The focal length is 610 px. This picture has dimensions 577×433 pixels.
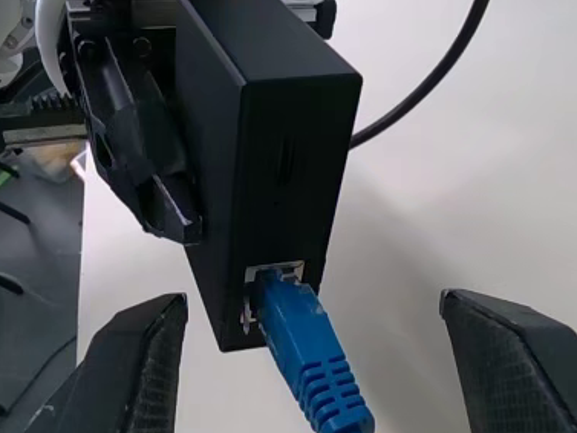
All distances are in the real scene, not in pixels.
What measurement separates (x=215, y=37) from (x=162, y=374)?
56 millimetres

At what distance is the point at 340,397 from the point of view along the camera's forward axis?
85 mm

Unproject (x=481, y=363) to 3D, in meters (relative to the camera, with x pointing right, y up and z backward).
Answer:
(0.029, -0.022, -0.090)

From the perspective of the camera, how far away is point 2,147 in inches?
7.17

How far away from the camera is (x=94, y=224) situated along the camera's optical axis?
0.45m

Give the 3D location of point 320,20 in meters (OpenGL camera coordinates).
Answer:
(0.009, 0.058, -0.185)

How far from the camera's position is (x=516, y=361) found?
76 mm

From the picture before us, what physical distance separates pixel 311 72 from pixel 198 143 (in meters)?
0.03

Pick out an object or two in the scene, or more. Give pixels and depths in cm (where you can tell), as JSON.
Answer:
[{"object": "blue Ethernet cable", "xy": [325, 381]}, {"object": "box", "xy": [270, 136], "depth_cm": 9.8}]

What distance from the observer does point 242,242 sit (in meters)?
0.11

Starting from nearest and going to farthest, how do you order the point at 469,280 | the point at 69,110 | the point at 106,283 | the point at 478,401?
1. the point at 478,401
2. the point at 69,110
3. the point at 469,280
4. the point at 106,283

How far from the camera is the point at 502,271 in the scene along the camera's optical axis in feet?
0.84

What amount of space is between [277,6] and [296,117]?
0.103ft

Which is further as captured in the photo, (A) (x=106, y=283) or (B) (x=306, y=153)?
(A) (x=106, y=283)

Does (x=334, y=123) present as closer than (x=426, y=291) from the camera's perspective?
Yes

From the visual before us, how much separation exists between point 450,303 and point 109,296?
29.1cm

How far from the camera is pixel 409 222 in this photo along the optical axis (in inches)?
11.88

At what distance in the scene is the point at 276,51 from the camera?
0.10 m
